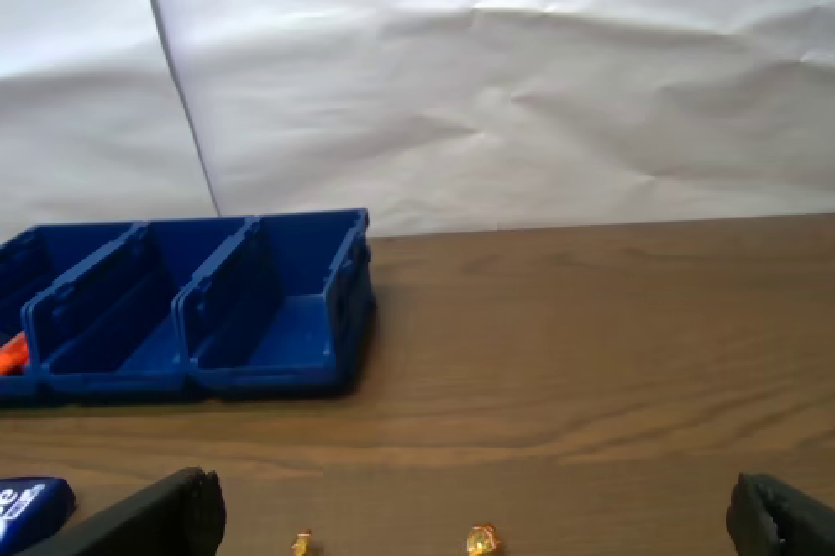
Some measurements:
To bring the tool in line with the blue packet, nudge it left.
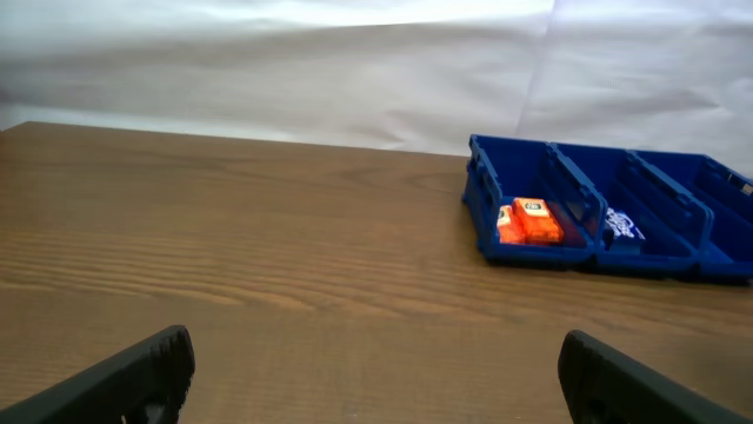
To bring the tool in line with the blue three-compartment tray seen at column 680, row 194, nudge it right.
